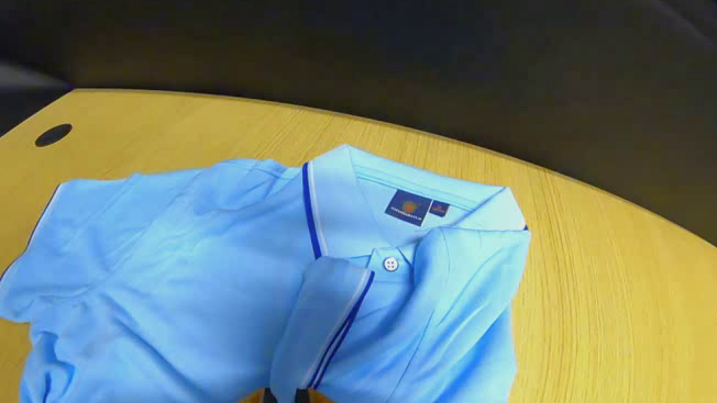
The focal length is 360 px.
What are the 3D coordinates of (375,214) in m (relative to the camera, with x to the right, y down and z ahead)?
(0.013, 0.011, 0.258)

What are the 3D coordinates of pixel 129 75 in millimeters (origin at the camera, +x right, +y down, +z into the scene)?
(-269, -191, 344)

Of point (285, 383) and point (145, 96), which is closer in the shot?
point (285, 383)

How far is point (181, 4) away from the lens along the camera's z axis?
9.38 inches

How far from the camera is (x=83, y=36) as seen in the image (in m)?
0.271

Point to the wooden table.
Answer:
(613, 327)

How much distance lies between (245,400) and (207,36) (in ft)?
1.073

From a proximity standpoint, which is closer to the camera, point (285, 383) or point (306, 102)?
point (285, 383)

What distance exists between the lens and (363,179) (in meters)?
0.286

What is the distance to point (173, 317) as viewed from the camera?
165 mm

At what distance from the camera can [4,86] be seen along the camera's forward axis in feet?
0.953

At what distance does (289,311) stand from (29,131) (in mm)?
432

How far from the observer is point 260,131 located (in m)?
0.311

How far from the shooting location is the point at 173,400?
126mm

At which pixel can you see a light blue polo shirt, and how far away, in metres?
[171,294], 0.177 metres

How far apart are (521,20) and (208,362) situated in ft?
1.038

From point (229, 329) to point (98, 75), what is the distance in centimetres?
42.6

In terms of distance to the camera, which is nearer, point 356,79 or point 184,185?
point 184,185

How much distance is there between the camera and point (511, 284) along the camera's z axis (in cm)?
20.2
